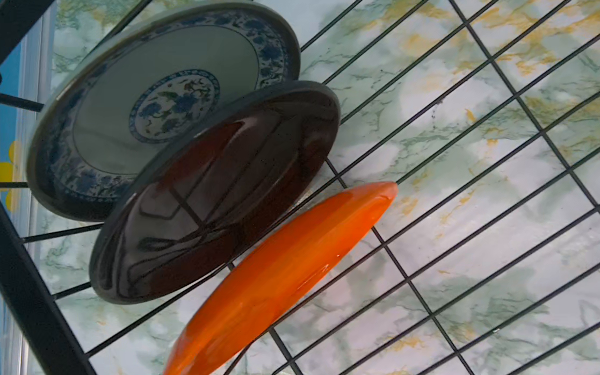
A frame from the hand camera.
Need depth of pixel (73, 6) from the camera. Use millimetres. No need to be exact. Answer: 306 mm
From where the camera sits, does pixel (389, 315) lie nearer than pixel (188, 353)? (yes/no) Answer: No
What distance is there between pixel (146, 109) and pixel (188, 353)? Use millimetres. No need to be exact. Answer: 110 mm
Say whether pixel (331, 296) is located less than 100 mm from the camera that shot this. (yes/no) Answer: No
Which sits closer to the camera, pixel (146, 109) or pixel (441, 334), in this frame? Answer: Pixel (146, 109)
